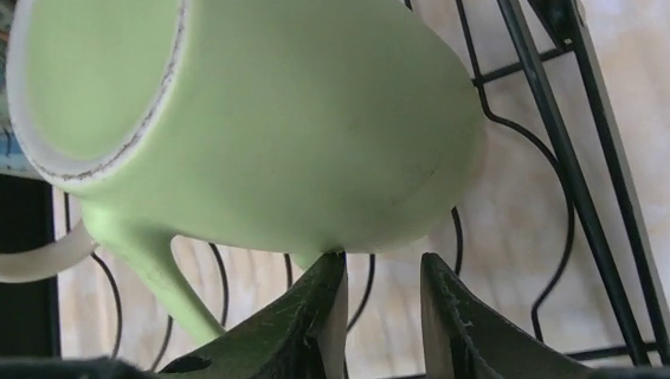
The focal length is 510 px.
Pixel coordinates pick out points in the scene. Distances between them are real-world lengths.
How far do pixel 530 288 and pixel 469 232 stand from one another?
2.9 centimetres

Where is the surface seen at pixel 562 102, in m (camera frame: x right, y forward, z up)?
(0.078, 0.168, 0.030)

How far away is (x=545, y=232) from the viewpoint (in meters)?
0.17

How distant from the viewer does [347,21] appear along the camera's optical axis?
0.10 metres

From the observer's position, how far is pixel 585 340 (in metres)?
0.16

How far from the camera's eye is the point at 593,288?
15.7 cm

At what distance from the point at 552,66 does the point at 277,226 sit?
0.12m

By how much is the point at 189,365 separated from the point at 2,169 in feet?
0.46

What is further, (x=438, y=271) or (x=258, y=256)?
(x=258, y=256)

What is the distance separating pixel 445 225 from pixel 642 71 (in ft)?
0.28

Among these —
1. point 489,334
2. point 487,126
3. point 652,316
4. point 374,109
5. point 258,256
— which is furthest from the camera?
point 258,256

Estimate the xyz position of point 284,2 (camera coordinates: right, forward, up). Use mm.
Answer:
(-9, 93, 33)

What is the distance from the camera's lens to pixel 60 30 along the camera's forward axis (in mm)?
100

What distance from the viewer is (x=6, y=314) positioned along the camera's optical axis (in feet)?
0.86

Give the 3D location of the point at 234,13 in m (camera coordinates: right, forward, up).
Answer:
(-0.016, 0.087, 0.029)

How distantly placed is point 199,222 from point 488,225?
111mm

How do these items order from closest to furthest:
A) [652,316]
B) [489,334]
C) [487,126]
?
[489,334], [652,316], [487,126]

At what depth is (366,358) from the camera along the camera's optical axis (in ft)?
0.67

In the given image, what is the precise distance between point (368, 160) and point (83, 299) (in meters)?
0.27

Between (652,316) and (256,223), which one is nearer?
(256,223)

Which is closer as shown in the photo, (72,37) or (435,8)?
(72,37)

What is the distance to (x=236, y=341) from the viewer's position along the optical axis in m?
0.09

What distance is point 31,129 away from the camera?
0.333 feet
